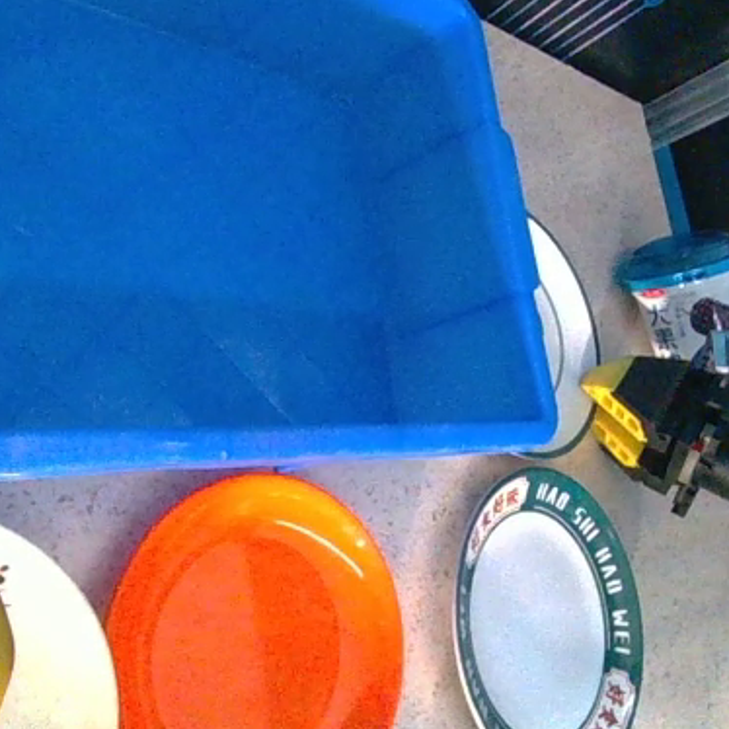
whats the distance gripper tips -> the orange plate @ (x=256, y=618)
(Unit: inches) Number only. 10.3
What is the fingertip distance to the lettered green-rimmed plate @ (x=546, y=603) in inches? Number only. 16.0
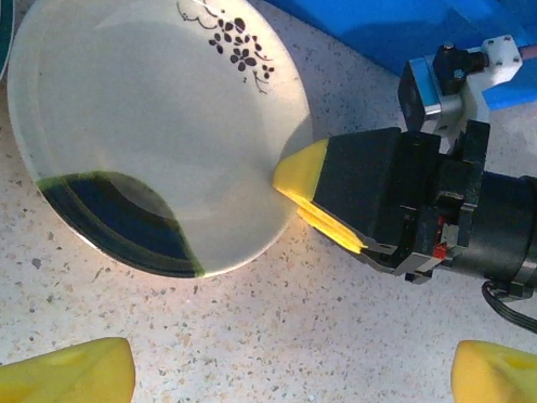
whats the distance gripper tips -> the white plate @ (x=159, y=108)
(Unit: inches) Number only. 6.1
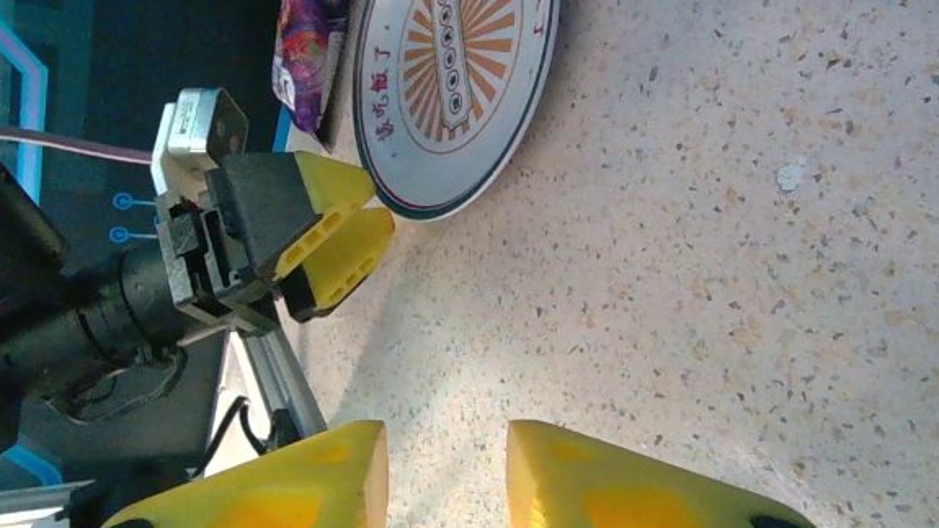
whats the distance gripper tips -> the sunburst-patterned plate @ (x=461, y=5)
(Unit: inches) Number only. 10.9
